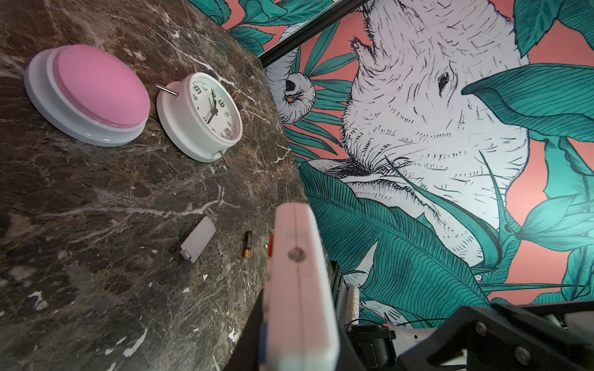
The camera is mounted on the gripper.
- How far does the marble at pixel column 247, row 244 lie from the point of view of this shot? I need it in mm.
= 336
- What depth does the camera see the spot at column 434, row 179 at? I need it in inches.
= 24.4
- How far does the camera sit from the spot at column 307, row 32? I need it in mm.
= 679
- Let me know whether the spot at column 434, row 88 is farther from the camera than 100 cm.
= no
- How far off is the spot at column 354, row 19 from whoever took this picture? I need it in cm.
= 64.8
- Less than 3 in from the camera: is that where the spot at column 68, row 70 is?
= no
